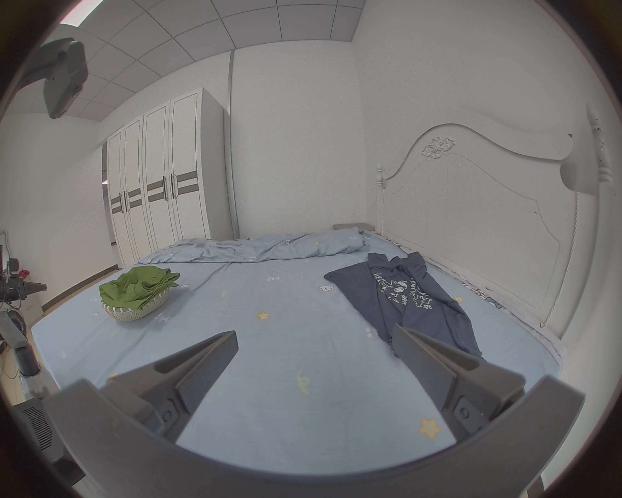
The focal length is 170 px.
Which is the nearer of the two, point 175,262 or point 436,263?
point 436,263

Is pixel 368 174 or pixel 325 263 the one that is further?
pixel 368 174

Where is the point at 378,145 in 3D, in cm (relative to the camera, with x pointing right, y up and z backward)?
(60.4, 92.0, -128.5)

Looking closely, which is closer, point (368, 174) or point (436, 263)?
point (436, 263)

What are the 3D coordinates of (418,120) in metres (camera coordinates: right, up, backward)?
(0.585, 0.698, -0.672)

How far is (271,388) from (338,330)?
0.20m

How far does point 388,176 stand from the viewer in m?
1.13

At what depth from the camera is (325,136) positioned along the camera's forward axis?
5.444ft

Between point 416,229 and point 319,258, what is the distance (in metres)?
0.58

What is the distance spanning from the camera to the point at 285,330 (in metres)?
0.39

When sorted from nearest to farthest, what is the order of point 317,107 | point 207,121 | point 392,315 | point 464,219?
point 392,315, point 464,219, point 207,121, point 317,107

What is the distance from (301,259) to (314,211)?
112.5 centimetres

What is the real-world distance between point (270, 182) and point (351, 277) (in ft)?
5.13

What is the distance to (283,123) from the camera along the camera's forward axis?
1604mm

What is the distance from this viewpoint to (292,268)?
2.543 feet

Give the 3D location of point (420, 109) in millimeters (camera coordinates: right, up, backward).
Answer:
(583, 737, -622)

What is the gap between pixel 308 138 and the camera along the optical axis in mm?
1666

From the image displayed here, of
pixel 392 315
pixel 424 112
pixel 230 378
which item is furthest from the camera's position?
pixel 424 112

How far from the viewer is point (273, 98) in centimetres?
150.5

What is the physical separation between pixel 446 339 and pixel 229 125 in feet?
7.94

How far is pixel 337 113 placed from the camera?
5.170ft

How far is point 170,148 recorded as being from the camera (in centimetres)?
116.5

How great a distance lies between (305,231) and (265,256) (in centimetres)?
109.0
